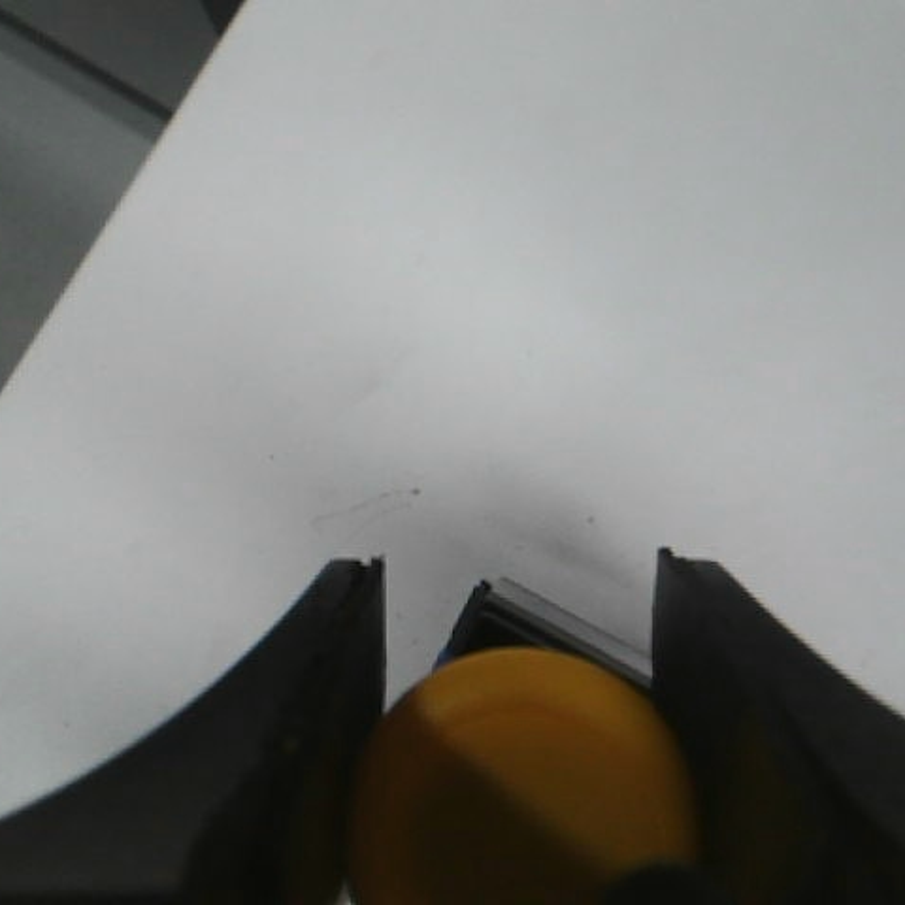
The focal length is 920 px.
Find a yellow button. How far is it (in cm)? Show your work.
Pixel: (526, 773)
Endpoints: (362, 775), (685, 775)
Size in the image = 685 - 362 = 323 px
True size: about 3.6 cm
Distance from the camera = focal length * true size / size in the image = 920 * 3.6 / 323 = 10.3 cm
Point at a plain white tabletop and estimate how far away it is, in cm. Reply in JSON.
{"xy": [668, 285], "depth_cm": 21.6}
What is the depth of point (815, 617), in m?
0.211
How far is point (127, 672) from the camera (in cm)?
20.0
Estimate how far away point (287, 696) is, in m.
0.086
